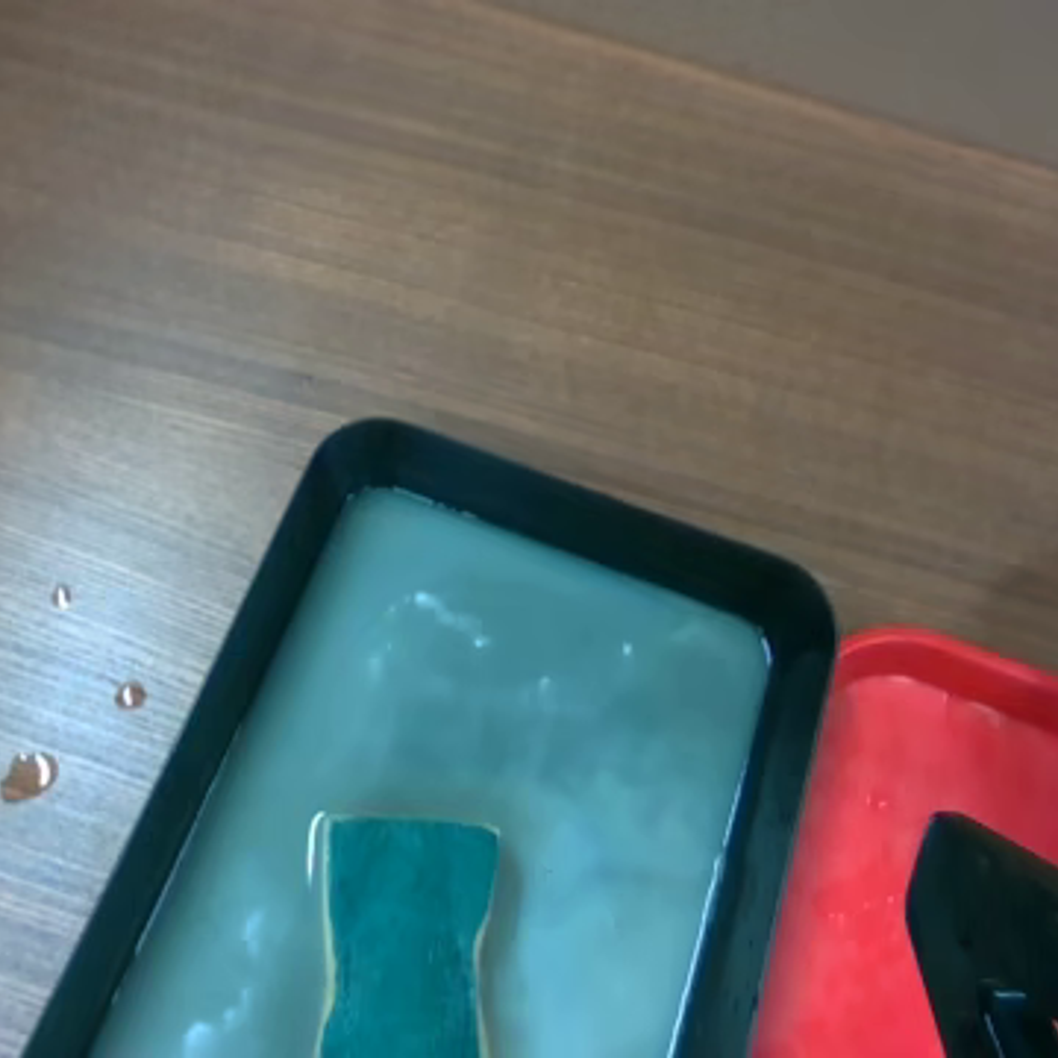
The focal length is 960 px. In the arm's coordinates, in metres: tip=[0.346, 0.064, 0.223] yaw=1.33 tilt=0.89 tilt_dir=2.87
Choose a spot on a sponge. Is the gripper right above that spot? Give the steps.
Sponge: pixel (412, 868)
Where the gripper would land: (407, 935)
Error right in the image ≈ 0.002 m
Error up in the image ≈ 0.019 m
Image right, in the arm's axes = (cos(yaw), sin(yaw)) = (cos(1.33), sin(1.33)) = (0.238, 0.971)
Image up, in the arm's axes = (-sin(yaw), cos(yaw)) = (-0.971, 0.238)
Move = error right * image right + error up * image up = 0.002 * (0.238, 0.971) + 0.019 * (-0.971, 0.238) = (-0.018, 0.006) m
Goal = tip + move = (0.346, 0.064) + (-0.018, 0.006) = (0.328, 0.070) m
Distance to move = sqrt((-0.018)^2 + 0.006^2) = 0.019 m
Lined up (within 0.02 m)? 0.019 < 0.02, so yes
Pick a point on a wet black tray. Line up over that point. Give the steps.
Wet black tray: pixel (380, 454)
Where the gripper would land: (407, 935)
Error right in the image ≈ -0.013 m
Error up in the image ≈ 0.165 m
Image right, in the arm's axes = (cos(yaw), sin(yaw)) = (cos(1.33), sin(1.33)) = (0.238, 0.971)
Image up, in the arm's axes = (-sin(yaw), cos(yaw)) = (-0.971, 0.238)
Move = error right * image right + error up * image up = -0.013 * (0.238, 0.971) + 0.165 * (-0.971, 0.238) = (-0.163, 0.027) m
Goal = tip + move = (0.346, 0.064) + (-0.163, 0.027) = (0.183, 0.091) m
Distance to move = sqrt((-0.163)^2 + 0.027^2) = 0.165 m
Lined up to begin with (within 0.02 m)? 0.165 >= 0.02, so no
